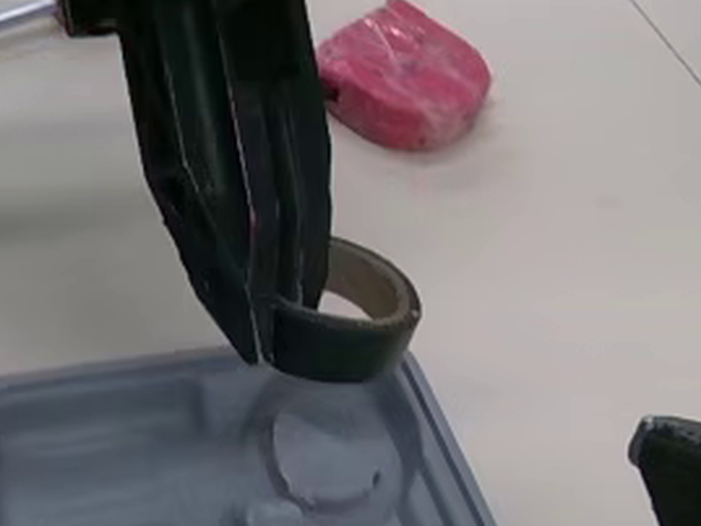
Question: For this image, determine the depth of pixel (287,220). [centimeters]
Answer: 18.5

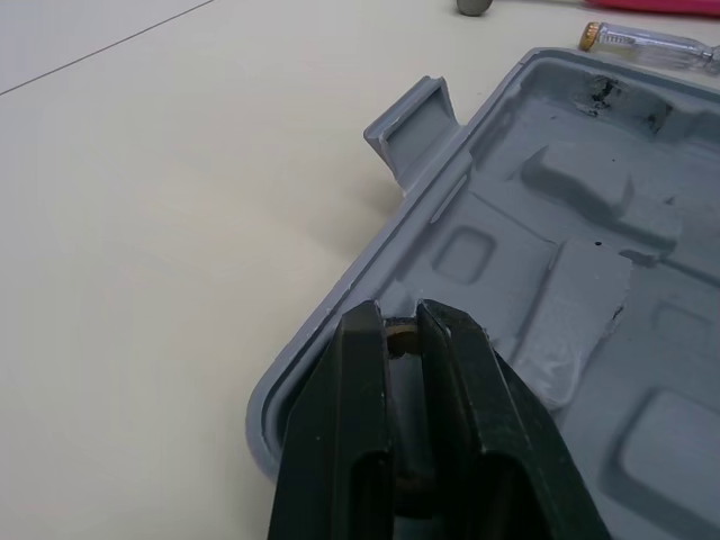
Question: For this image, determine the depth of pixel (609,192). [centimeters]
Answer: 13.4

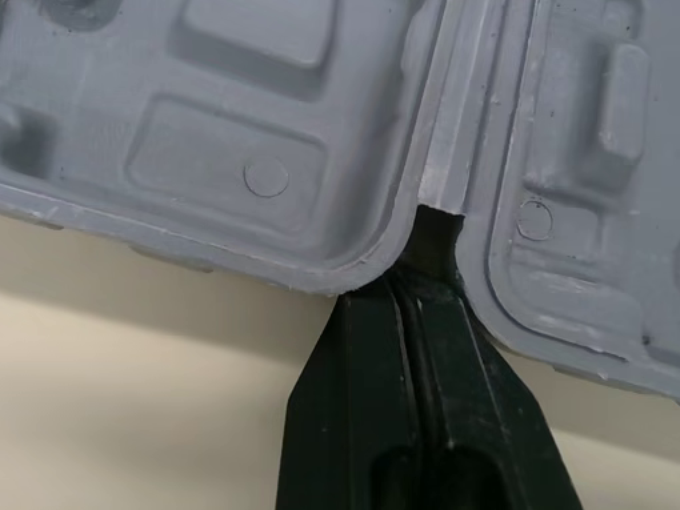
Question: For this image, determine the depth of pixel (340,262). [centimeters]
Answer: 7.7

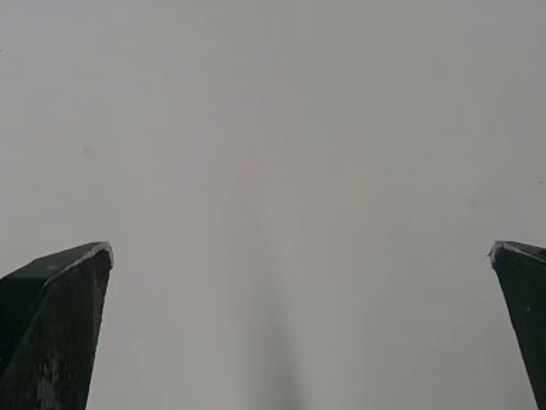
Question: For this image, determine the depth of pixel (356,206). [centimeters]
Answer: 23.0

